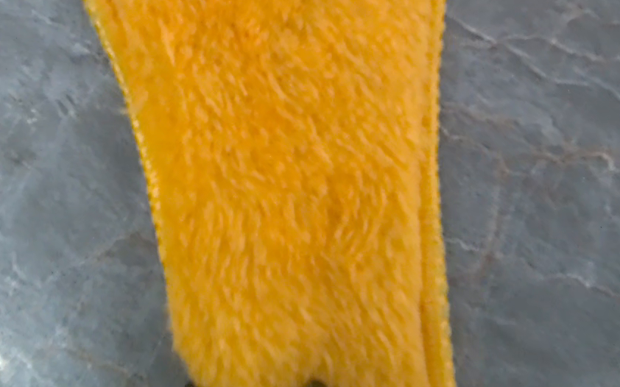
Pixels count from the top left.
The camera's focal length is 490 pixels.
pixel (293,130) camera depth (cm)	9
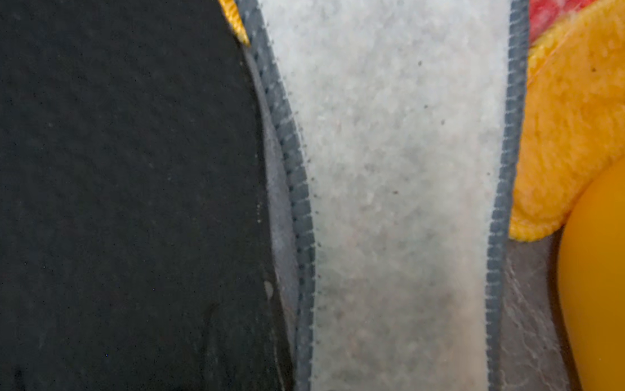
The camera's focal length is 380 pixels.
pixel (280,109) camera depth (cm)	10
